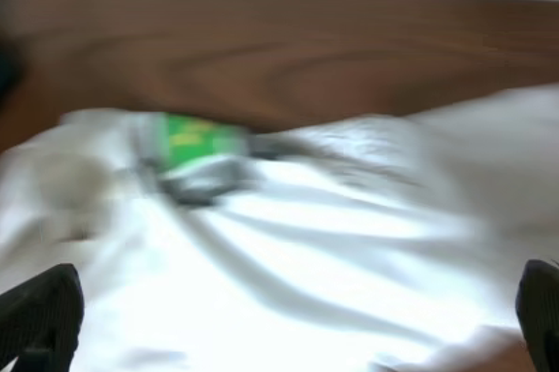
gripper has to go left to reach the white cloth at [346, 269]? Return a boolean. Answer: False
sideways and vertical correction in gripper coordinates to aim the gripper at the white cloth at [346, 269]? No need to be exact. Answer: Right: 1 inch and down: 5 inches
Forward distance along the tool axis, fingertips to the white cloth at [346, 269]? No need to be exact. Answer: 6 inches
